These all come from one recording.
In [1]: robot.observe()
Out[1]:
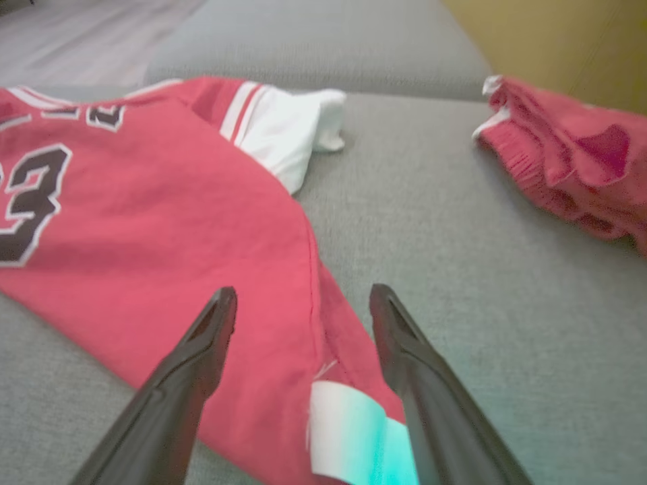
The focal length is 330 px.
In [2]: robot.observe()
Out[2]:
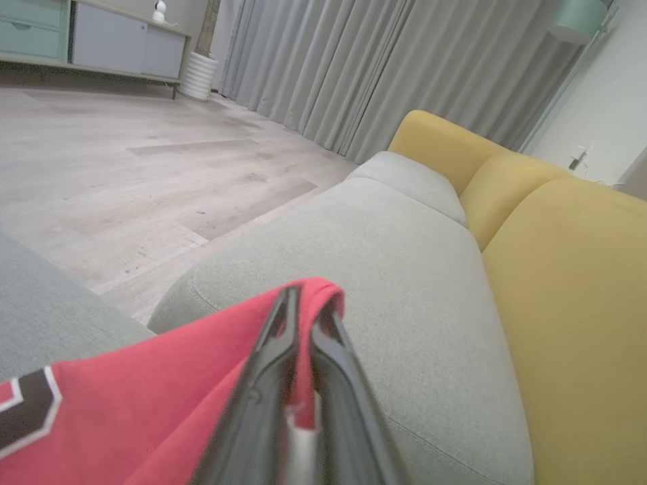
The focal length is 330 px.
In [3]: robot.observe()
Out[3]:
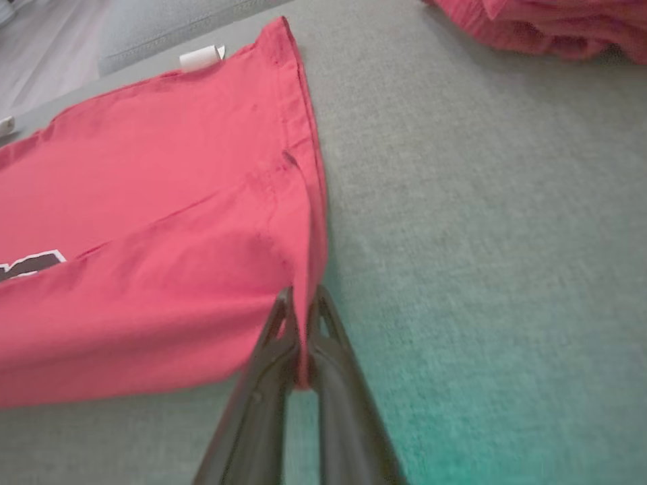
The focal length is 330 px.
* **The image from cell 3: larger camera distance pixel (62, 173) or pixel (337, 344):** Pixel (62, 173)
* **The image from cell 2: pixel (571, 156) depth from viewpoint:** 188.1 centimetres
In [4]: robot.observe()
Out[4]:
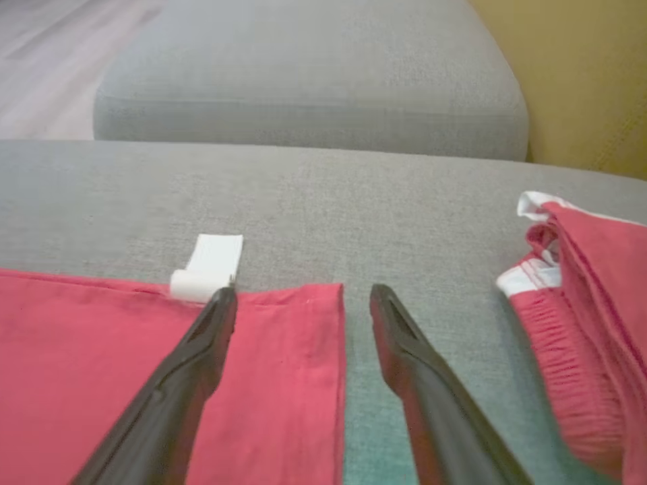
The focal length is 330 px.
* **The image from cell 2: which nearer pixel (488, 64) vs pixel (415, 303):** Pixel (415, 303)
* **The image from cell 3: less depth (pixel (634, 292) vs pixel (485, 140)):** Pixel (634, 292)
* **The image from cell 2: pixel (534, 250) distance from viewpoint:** 90.9 centimetres
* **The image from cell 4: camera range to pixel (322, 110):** 37.8 centimetres
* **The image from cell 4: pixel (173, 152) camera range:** 25.5 centimetres
